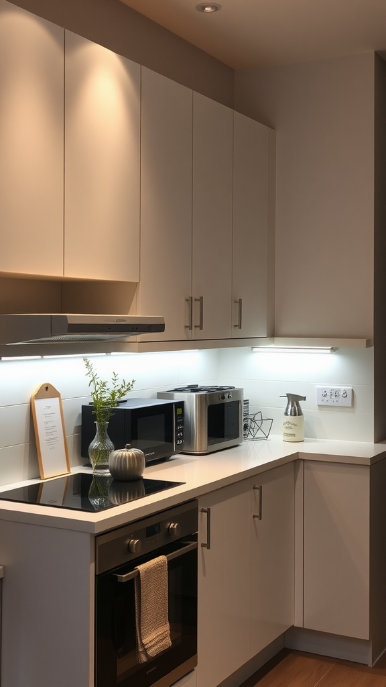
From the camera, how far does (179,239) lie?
3.00m

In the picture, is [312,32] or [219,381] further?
[219,381]

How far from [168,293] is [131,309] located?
233mm

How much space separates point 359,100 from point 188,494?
214cm

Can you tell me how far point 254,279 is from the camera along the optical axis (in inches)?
141

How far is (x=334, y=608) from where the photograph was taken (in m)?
3.30

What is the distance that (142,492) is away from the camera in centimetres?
246

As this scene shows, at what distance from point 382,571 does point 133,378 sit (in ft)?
4.71

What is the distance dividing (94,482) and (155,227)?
3.22 ft

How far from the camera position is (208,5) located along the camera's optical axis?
3.04 m

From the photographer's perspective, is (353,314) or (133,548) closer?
(133,548)

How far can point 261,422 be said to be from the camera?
12.5ft

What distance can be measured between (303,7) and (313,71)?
65cm

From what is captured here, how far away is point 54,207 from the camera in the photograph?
7.75 feet

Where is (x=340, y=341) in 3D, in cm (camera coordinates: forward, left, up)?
(353, -69, 1)

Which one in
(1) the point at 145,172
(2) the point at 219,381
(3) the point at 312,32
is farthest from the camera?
(2) the point at 219,381

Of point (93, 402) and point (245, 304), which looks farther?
point (245, 304)

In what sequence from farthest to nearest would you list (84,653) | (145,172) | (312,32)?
(312,32), (145,172), (84,653)

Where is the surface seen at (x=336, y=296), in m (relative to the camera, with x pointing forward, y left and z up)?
(3.65, -0.70, 0.23)

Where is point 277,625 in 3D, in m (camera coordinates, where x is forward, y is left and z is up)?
(3.22, -0.36, -1.21)

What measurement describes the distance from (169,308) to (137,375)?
481 millimetres

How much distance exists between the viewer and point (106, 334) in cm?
243

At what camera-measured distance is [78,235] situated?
2.46 m
